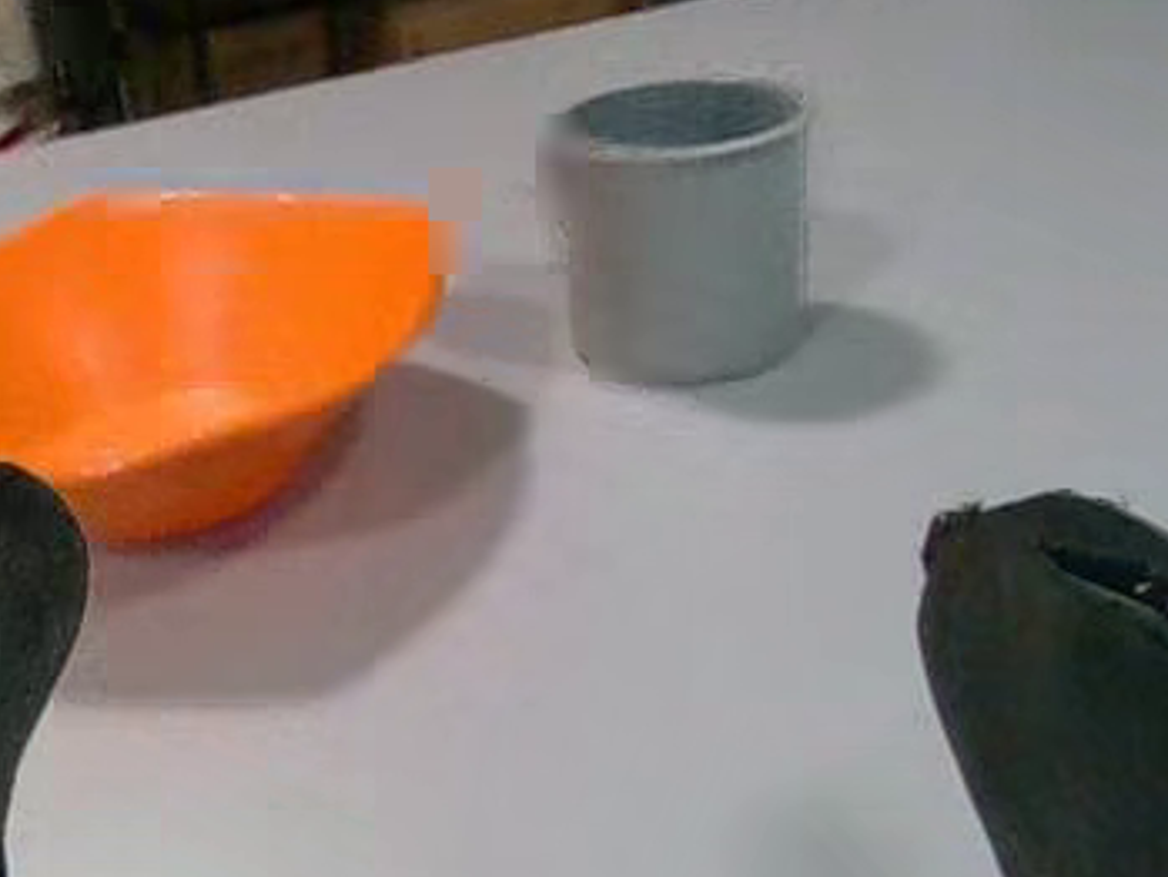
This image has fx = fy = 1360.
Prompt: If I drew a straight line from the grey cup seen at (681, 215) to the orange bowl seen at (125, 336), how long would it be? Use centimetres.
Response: 18.9 centimetres

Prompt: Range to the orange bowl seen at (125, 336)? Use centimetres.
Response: 46.3 centimetres

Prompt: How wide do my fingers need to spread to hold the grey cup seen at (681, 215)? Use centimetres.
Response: 7.6 centimetres

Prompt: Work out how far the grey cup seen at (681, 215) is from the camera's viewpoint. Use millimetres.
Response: 399 millimetres

